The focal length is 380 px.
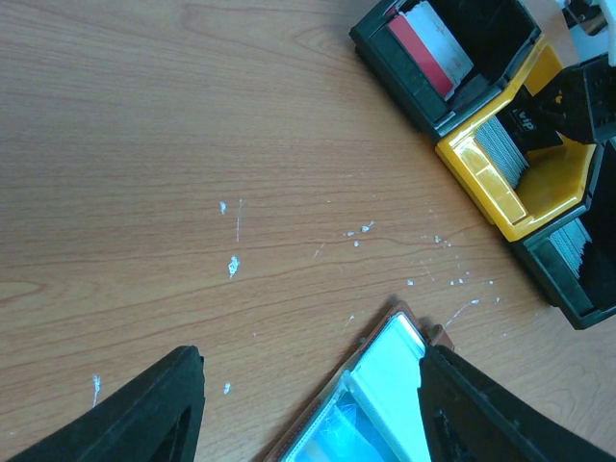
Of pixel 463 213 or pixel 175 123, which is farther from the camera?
pixel 463 213

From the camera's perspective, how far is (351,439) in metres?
0.233

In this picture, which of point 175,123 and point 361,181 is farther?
point 361,181

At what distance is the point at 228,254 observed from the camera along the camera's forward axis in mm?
236

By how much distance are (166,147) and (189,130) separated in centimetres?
2.1

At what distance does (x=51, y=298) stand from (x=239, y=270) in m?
0.099

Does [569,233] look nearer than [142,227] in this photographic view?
No

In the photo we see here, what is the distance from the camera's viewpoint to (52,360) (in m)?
0.178

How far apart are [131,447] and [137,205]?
0.572 feet

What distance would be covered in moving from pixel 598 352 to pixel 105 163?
53.8 cm

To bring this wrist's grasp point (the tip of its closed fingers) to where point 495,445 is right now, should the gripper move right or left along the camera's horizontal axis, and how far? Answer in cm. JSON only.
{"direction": "right", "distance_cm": 3.0}

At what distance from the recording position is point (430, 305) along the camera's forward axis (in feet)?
1.032

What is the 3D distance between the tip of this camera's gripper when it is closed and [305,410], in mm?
158

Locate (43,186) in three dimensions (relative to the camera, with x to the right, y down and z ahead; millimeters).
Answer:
(-136, -24, 194)

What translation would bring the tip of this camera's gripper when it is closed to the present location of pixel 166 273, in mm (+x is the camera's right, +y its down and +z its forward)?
(-80, -11, 119)

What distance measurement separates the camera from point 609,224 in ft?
1.391

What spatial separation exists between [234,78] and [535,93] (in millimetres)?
314

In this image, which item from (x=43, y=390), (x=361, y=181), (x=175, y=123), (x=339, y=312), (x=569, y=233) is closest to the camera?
(x=43, y=390)

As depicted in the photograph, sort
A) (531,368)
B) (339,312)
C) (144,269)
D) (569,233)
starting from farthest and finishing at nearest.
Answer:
(569,233)
(531,368)
(339,312)
(144,269)

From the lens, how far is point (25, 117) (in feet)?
0.649

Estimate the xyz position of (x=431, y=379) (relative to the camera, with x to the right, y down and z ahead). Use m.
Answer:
(0.031, 0.036, 0.091)

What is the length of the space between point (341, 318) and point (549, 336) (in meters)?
0.267

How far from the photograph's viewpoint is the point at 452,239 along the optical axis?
35.1 cm

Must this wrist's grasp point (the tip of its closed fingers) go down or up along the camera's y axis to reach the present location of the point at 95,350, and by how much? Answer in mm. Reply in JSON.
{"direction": "down", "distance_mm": 25}

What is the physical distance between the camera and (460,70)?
394 millimetres

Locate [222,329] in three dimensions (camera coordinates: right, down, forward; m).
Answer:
(-0.049, 0.058, 0.222)

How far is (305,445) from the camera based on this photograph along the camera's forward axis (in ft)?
0.708
